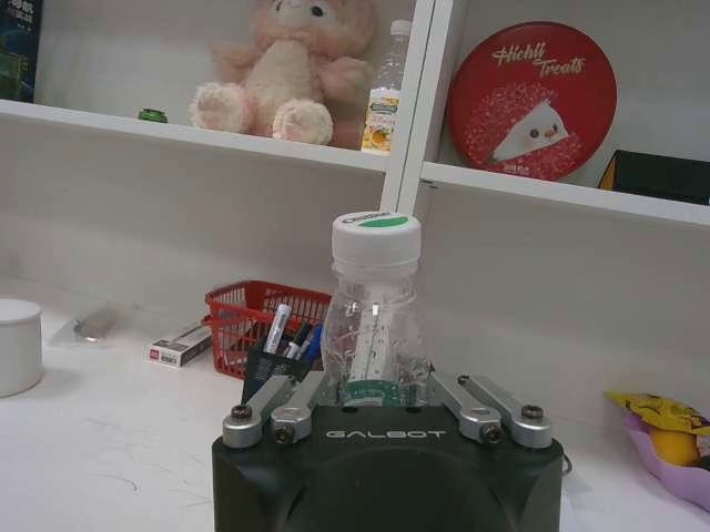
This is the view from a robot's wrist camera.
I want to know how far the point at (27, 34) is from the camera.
The point at (27, 34) sits about 830 mm away.

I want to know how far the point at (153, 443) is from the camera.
The point at (153, 443) sits about 469 mm away.

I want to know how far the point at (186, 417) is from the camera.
The point at (186, 417) sits about 529 mm away.

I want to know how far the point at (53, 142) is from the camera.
The point at (53, 142) sits about 873 mm away.

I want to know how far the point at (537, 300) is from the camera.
The point at (537, 300) sits about 694 mm away.

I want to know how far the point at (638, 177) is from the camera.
The point at (638, 177) sits about 552 mm away.

